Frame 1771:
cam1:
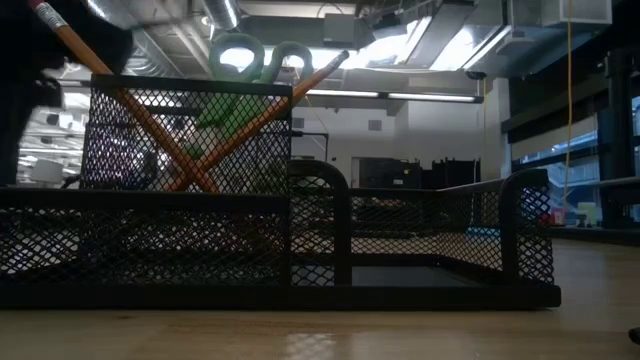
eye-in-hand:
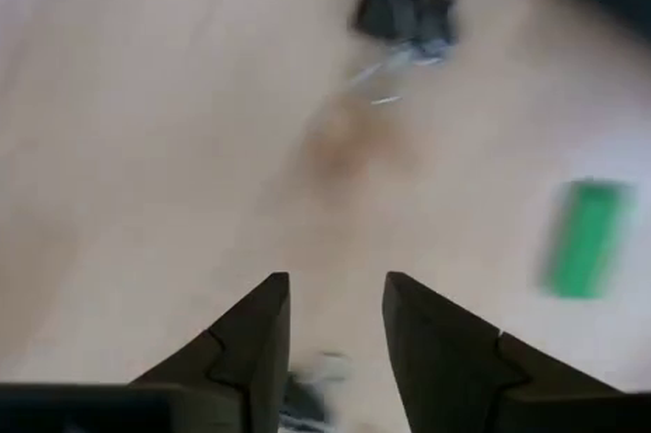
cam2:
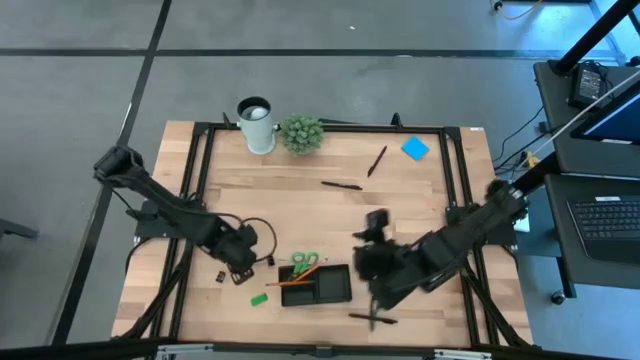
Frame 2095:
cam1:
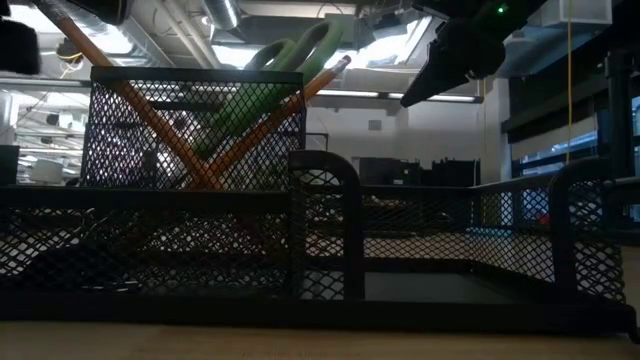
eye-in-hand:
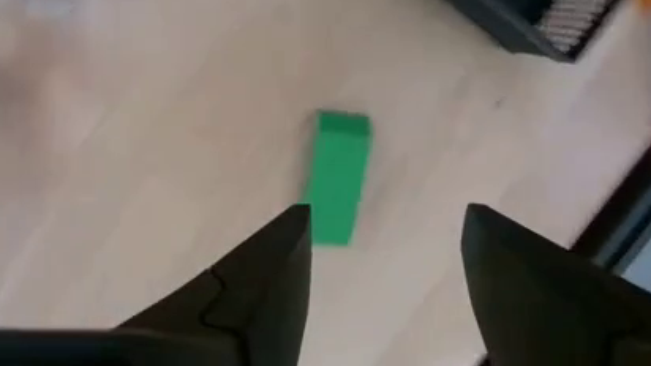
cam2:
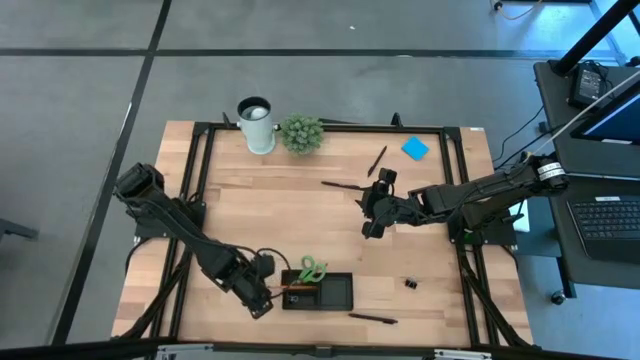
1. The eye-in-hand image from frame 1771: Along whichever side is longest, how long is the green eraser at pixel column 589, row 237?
approx. 5.4 cm
